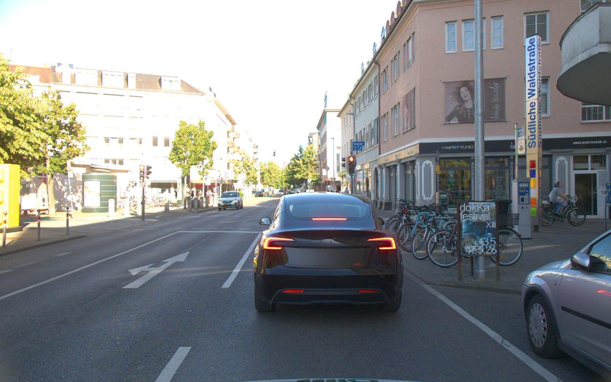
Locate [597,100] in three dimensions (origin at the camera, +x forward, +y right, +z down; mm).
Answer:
(13943, 7794, -2257)

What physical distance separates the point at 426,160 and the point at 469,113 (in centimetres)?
313

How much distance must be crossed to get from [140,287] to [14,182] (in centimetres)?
1417

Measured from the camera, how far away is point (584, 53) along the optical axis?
9.28m

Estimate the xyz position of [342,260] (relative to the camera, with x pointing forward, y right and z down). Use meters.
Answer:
(5.74, 0.36, 0.77)

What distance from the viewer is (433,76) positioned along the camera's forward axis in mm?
27219

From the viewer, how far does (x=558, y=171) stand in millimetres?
25223

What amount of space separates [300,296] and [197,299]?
6.97 ft

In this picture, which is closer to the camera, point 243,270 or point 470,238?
point 470,238

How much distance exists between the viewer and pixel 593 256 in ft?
13.2

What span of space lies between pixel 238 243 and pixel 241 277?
19.0 ft

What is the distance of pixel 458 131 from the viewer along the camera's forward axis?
26.8 meters

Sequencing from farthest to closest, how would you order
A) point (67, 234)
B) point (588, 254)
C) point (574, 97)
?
1. point (67, 234)
2. point (574, 97)
3. point (588, 254)

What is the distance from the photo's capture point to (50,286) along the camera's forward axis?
27.8 ft

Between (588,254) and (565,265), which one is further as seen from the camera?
(565,265)

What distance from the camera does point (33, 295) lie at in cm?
784

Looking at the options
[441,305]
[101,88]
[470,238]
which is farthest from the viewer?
[101,88]

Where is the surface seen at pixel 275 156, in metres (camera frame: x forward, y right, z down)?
(64.73, -4.39, -3.76)

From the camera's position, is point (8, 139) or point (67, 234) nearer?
point (67, 234)

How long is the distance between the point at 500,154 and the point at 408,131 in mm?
5872

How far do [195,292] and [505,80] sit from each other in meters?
22.7

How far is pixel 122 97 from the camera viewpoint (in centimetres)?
7967

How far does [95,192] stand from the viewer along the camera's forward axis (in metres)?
36.0
